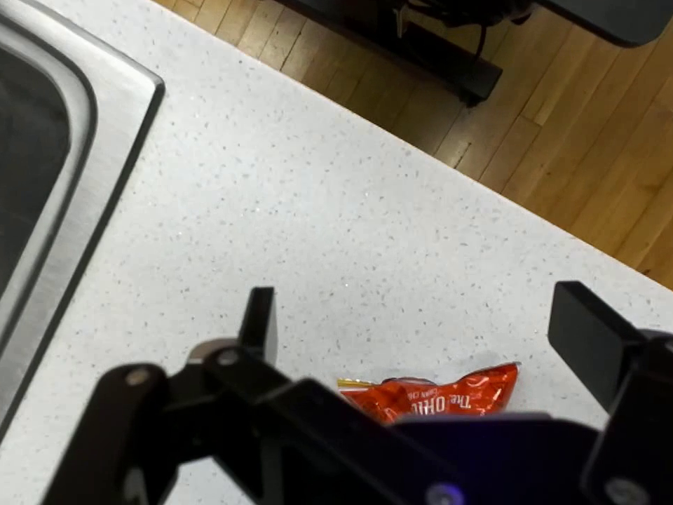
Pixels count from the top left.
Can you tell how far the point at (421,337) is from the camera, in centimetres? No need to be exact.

approx. 36 centimetres

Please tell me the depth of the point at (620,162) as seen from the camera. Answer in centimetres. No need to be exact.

approx. 116 centimetres

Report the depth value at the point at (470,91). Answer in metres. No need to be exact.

approx. 1.11 metres

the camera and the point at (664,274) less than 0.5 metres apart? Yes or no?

no

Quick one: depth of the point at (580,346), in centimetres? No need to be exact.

approx. 14 centimetres

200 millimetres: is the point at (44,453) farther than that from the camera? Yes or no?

yes

